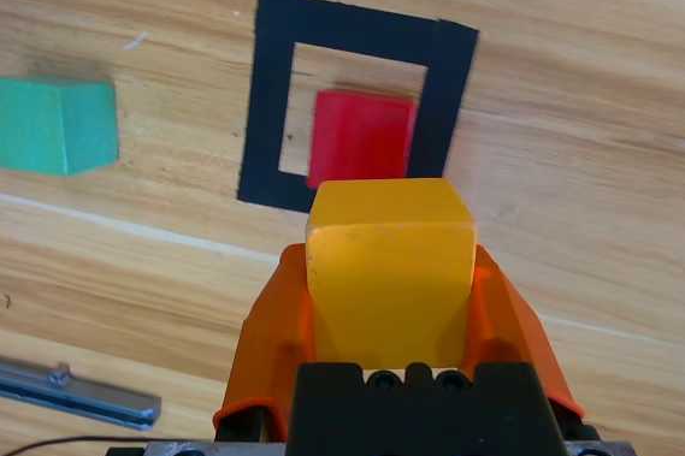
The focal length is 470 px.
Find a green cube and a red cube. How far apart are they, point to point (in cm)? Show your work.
Green cube: pixel (47, 125), depth ≈ 20.5 cm
Red cube: pixel (359, 137), depth ≈ 20.0 cm
Gap in the image plane ≈ 13.7 cm
Depth gap = 20.5 − 20.0 = 0.5 cm
Total distance = √(gap in the image plane² + depth gap²) = √(13.7² + 0.5²) = 13.7 cm
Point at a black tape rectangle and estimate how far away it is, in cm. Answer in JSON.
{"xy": [265, 105], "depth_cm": 23.2}
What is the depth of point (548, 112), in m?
0.219
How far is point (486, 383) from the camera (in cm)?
7.9
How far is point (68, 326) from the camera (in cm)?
29.0
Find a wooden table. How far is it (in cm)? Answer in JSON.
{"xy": [604, 150], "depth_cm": 22.2}
